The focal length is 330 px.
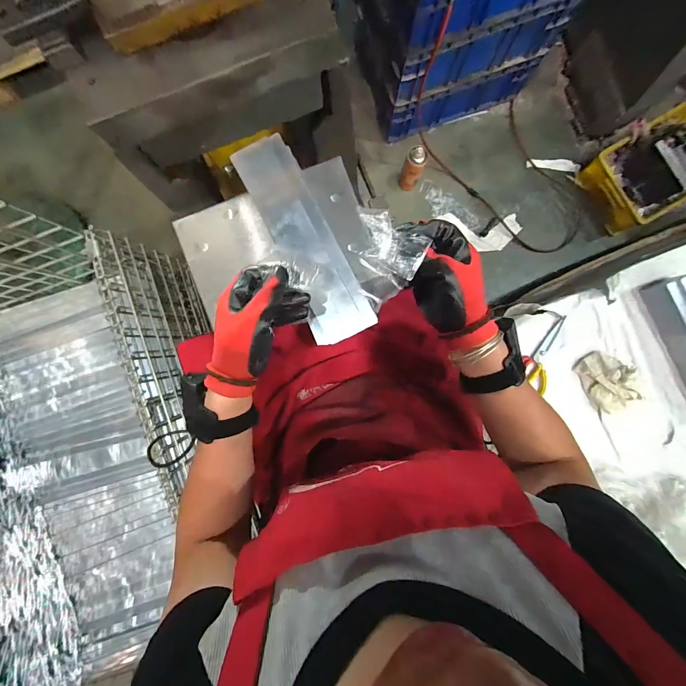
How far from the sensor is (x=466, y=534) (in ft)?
0.776

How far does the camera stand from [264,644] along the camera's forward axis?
20.4cm

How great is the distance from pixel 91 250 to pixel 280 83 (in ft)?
1.556

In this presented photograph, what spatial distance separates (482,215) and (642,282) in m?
0.515

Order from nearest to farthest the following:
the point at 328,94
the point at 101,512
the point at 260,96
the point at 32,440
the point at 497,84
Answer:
the point at 260,96
the point at 328,94
the point at 32,440
the point at 101,512
the point at 497,84

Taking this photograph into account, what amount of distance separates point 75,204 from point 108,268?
78.5cm

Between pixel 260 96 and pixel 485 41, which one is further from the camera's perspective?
pixel 485 41

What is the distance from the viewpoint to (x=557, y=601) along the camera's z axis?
19.0 cm

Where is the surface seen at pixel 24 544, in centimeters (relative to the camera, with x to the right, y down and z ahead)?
(-74.7, 47.2, 76.4)

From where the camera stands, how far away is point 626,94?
101.6 cm

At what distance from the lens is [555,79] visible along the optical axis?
115.7 cm

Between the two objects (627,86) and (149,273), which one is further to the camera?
(627,86)

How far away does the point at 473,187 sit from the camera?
47.86 inches

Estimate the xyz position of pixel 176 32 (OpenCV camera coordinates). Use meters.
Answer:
(-0.221, -0.414, 0.434)

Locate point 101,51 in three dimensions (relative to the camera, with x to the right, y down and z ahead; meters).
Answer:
(-0.318, -0.384, 0.430)

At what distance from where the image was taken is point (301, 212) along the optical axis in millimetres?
504

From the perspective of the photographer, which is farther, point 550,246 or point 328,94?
point 550,246

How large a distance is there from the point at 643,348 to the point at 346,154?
0.852 m

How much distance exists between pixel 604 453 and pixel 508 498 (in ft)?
2.423

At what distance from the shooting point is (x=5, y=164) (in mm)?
1196

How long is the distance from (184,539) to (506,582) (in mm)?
309

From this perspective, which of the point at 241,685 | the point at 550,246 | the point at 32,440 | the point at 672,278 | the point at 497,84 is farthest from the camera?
the point at 550,246

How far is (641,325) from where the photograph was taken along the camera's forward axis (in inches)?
30.64
